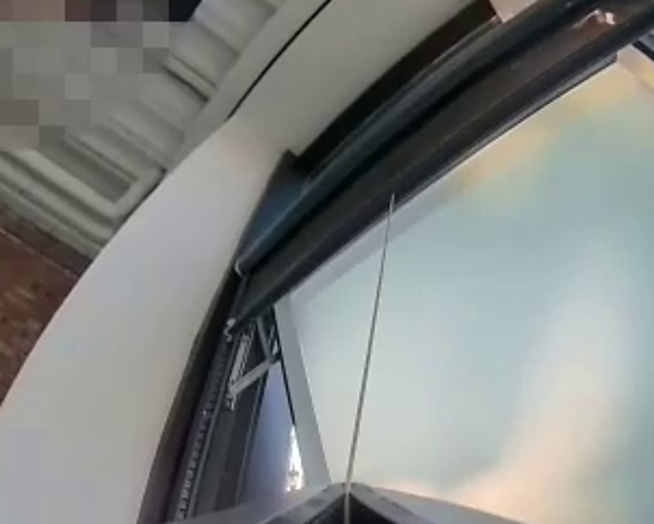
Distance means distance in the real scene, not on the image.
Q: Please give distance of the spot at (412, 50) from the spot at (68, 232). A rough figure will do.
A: About 1777 millimetres.
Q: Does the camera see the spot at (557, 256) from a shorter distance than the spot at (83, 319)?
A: Yep.
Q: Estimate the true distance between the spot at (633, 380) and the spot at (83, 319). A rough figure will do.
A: About 792 millimetres.
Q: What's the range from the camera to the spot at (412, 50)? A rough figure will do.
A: About 1029 millimetres.
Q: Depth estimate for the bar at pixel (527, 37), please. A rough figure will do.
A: About 384 millimetres.
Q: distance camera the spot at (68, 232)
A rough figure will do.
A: About 1513 millimetres.
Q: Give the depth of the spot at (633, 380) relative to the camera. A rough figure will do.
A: About 266 millimetres.
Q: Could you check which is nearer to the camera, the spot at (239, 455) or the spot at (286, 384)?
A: The spot at (239, 455).
